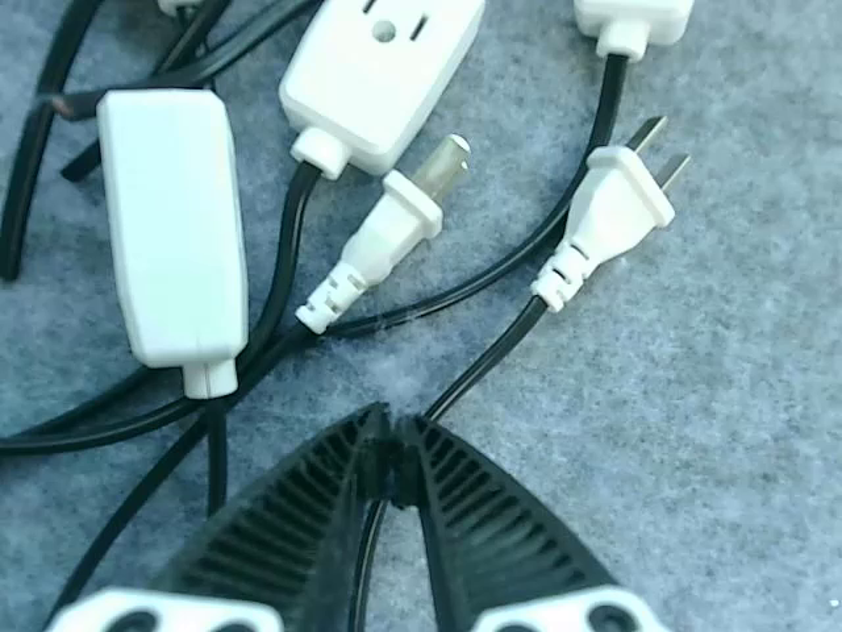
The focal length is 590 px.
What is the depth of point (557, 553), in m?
0.086
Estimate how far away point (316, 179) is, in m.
0.131
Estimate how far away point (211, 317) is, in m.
0.108
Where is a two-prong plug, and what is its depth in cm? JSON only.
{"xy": [615, 198], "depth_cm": 13.5}
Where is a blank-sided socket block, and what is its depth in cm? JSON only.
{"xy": [169, 237], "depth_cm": 10.8}
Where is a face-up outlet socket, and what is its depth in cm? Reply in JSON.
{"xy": [383, 59], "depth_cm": 12.8}
